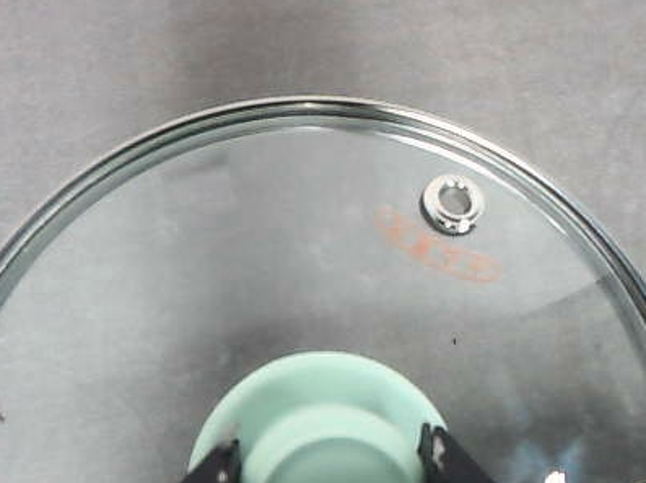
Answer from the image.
> Distance of the point at <144, 382> from the lens? Report lengths in cm. Answer in a sentence.
The distance from the camera to the point at <144, 382> is 37 centimetres.
> distance from camera to the point at <126, 88>? Report lengths in cm. Answer in a sentence.
The point at <126, 88> sits 42 centimetres from the camera.
> From the point at <573, 111>, how far is the point at <492, 306>? Report lengths in cm. Answer in a sentence.
The 3D distance between the point at <573, 111> and the point at <492, 306> comes to 14 centimetres.
> Compared to the point at <404, 472>, how much farther from the lens is the point at <573, 111>? Report lengths in cm. Answer in a sentence.
The depth gap between the point at <404, 472> and the farther point at <573, 111> is 33 centimetres.
> From the viewpoint of this shot, is the point at <492, 306> under 20 centimetres away? Write 1 for yes and 0 for no.
0
> Estimate the camera's range to the point at <85, 30>. Report lengths in cm. Answer in a sentence.
The distance between the lens and the point at <85, 30> is 43 centimetres.
> What's the distance from my viewpoint to the point at <194, 152>? Report lengths in cm. Answer in a sentence.
The point at <194, 152> lies at roughly 17 centimetres from the camera.
